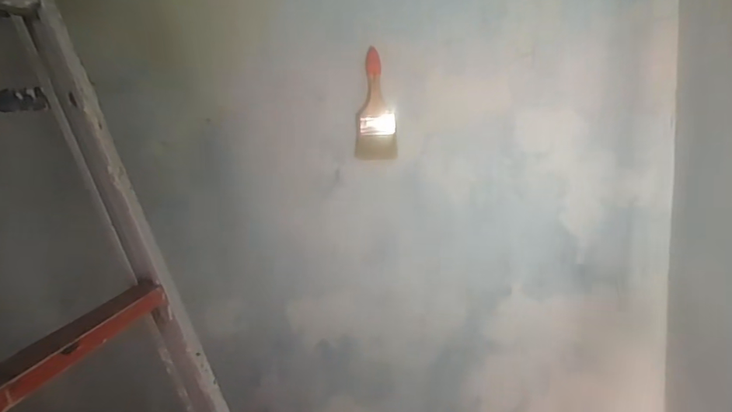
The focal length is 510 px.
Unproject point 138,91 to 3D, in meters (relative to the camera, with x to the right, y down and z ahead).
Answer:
(-0.421, -0.212, 0.946)

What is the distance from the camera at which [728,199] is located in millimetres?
884

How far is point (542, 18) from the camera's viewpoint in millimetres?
971

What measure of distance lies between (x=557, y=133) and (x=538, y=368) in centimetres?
48.9

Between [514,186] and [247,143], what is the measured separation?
543 mm

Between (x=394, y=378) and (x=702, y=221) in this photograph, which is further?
(x=394, y=378)

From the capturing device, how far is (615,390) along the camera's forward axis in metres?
1.069

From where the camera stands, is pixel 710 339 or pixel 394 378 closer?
pixel 710 339

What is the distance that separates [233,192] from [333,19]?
0.399 meters

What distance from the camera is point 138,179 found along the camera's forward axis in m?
0.929

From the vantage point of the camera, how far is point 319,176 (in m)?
1.044

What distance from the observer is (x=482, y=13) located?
3.244ft

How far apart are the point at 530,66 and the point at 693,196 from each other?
386mm

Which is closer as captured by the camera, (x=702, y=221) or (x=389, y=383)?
(x=702, y=221)

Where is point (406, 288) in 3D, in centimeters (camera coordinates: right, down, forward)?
(8.6, 17.4, 107.3)

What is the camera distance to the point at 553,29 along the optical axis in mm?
971

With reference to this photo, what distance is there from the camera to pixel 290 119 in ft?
3.379

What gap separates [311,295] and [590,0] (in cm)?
80.9

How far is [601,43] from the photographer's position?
0.973 m

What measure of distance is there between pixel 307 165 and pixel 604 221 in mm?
609

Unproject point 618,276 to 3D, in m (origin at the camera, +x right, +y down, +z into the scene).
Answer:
(0.512, 0.143, 1.037)
